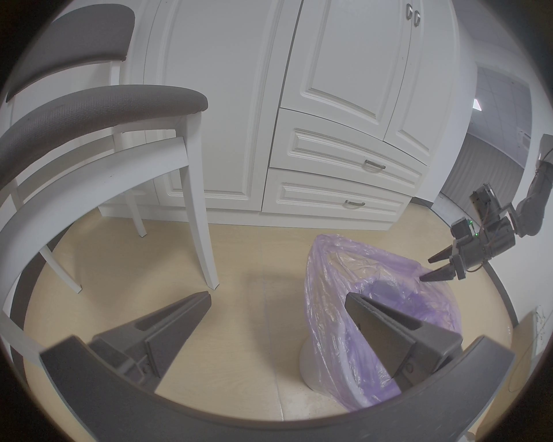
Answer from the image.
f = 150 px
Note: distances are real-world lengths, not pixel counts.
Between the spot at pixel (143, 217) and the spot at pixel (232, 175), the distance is forty-six centimetres.
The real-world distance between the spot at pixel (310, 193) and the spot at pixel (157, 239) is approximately sixty-one centimetres.
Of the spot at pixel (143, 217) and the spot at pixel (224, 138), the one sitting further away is the spot at pixel (143, 217).
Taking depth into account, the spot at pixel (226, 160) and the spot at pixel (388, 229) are one hundred centimetres apart.
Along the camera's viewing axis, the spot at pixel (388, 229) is eighty-three centimetres out.
